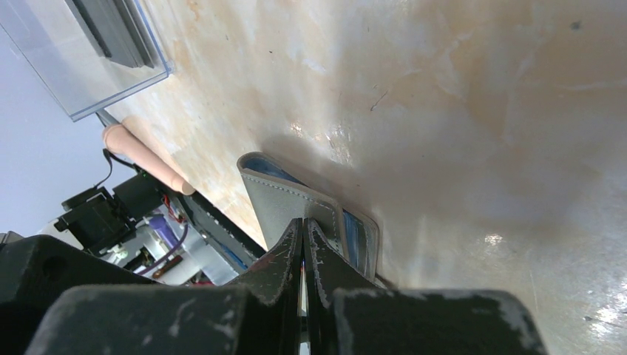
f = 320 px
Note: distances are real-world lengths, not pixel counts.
The distance from the spot at pixel <416, 141> to the spot at pixel <243, 132> is 11.0cm.
The camera is separated from the spot at pixel <404, 283> by 14.3cm.
The camera is separated from the spot at pixel <243, 132> by 17.6cm.
The extra depth of the spot at pixel <225, 26> over the spot at pixel <341, 277> is 4.8cm.
Between the spot at pixel <179, 88> and the spot at pixel <416, 141>, the more distant from the lens is the spot at pixel <179, 88>.
